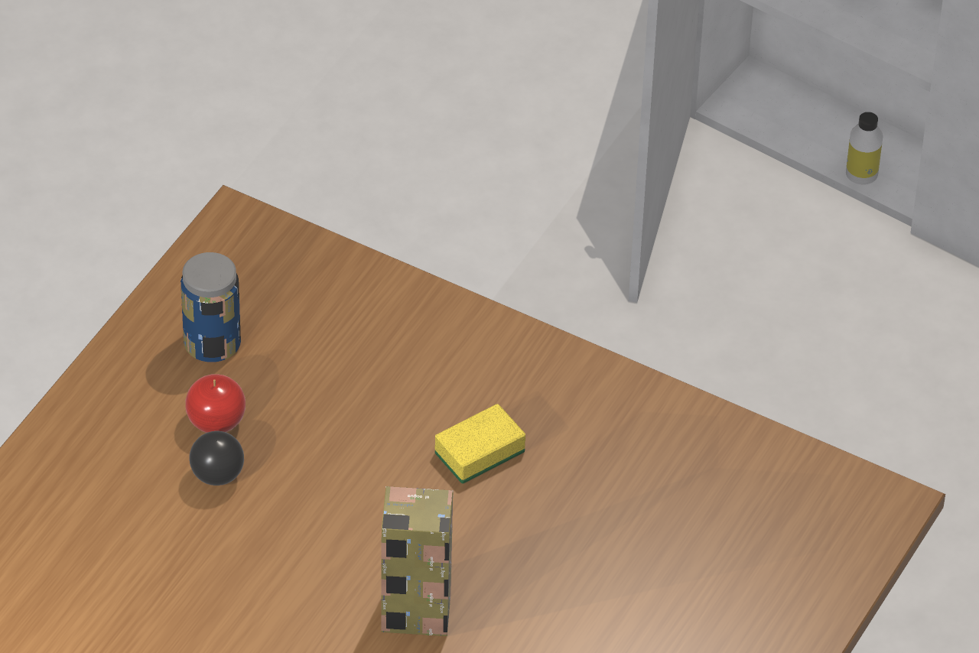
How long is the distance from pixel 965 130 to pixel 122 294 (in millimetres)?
1326

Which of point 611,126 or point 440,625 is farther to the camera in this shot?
point 611,126

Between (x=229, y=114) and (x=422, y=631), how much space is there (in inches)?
78.12

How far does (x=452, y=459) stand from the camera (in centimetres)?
510.4

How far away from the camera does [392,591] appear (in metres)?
4.898

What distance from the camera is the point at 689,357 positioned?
6.441 meters

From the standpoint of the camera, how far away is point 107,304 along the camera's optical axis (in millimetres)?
6490

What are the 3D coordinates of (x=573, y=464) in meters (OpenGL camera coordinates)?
(0.103, -0.169, -5.137)

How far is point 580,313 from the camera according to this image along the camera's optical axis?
6498 mm

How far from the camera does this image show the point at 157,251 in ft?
21.544

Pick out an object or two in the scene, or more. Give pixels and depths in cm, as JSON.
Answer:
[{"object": "sponge", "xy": [479, 443], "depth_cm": 511.1}, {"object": "ball", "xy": [216, 458], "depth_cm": 505.5}]

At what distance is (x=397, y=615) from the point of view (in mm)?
4931

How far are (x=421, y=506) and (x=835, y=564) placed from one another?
21.33 inches

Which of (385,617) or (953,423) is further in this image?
(953,423)

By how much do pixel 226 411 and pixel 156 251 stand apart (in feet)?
4.868

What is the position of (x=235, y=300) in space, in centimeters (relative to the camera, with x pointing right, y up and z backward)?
(-31.4, 3.3, -517.3)

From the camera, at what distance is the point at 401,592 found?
489.9cm

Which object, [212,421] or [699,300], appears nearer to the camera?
[212,421]
